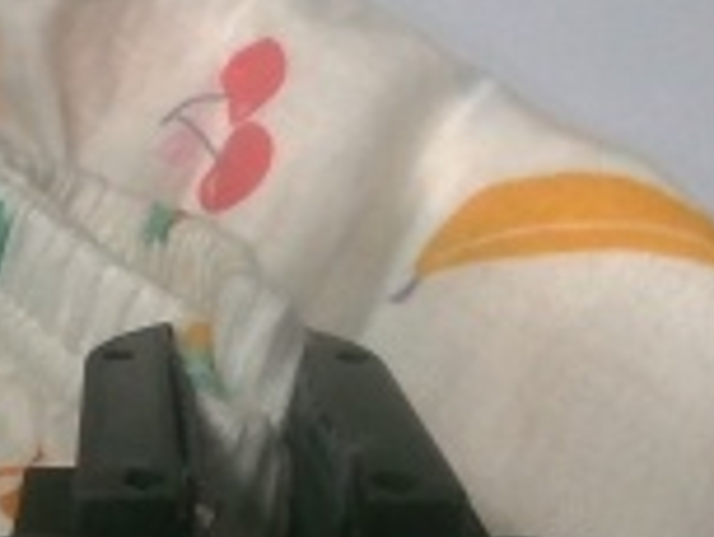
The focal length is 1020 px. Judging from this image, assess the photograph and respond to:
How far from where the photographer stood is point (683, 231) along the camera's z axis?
15.2 centimetres

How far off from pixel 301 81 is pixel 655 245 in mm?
55

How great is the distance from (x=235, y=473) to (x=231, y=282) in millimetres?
20

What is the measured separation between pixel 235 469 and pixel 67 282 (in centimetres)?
2.5

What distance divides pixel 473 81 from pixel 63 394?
9.9 cm

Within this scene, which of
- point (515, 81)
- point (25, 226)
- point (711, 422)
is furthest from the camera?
point (515, 81)

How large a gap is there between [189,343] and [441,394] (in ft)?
0.19

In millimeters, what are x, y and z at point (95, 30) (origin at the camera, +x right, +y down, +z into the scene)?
(-43, -39, 164)

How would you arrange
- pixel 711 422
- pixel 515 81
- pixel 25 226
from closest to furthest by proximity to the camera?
pixel 25 226, pixel 711 422, pixel 515 81

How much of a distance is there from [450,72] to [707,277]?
5.0 centimetres

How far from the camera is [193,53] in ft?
0.55

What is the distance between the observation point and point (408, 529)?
7.4cm

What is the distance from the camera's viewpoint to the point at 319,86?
0.16 meters

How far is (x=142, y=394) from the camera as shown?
0.08 m

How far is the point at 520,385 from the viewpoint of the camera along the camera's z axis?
14.5 cm

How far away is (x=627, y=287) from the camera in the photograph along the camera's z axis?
14.8 centimetres

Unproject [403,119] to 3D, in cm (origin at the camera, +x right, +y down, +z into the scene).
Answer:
(0.6, -2.2, 15.7)

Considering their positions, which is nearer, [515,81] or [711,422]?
[711,422]

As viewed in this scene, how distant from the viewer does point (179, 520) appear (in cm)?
7.1

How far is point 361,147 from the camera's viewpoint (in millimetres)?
151

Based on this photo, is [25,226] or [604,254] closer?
[25,226]

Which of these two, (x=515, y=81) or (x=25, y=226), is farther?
(x=515, y=81)

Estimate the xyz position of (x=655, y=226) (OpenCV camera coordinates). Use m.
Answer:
(0.039, -0.005, 0.153)
